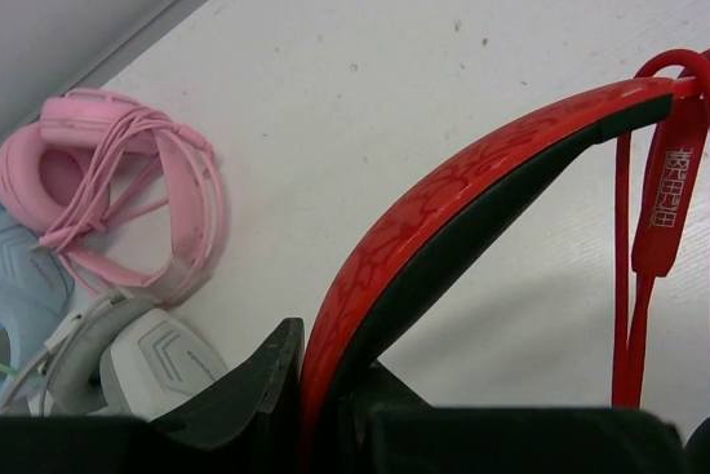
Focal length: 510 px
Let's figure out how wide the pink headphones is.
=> roughly 7.5 inches
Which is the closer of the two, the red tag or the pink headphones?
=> the red tag
